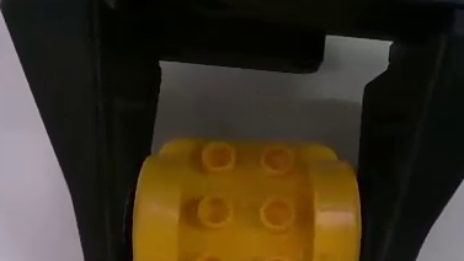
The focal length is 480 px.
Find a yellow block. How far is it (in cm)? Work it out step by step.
Location: (234, 216)
Edge pixels: (135, 210), (360, 221)
Size in the image = sqrt((360 - 135)^2 + (221 - 210)^2) = 225 px
Actual size ≈ 4.7 cm
Depth = focal length * actual size / size in the image = 480 * 4.7 / 225 = 10.0 cm
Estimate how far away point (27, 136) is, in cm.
16.1
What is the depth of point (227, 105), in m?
0.17
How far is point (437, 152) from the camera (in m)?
0.10
